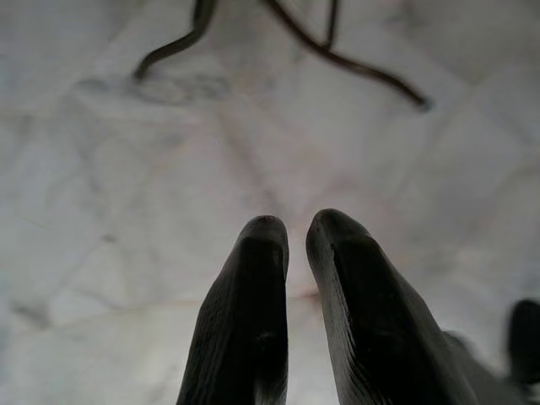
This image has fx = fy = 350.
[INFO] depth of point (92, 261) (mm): 802
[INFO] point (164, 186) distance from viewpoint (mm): 803
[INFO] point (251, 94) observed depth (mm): 804
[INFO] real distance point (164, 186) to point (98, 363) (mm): 423
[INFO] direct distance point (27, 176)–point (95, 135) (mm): 207
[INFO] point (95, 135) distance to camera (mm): 838
